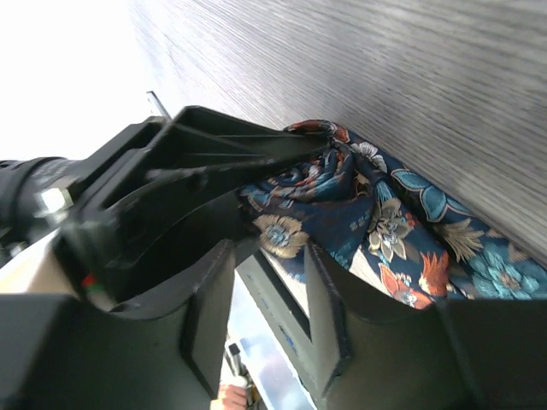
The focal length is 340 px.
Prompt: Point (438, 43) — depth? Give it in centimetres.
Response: around 11.4 centimetres

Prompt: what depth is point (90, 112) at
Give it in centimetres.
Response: around 70.1 centimetres

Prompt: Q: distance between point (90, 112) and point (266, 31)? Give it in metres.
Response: around 0.630 metres

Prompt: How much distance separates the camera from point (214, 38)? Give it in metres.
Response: around 0.289 metres

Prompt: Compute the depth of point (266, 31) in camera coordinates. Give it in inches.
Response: around 8.2 inches

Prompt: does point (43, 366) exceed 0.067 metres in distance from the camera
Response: no

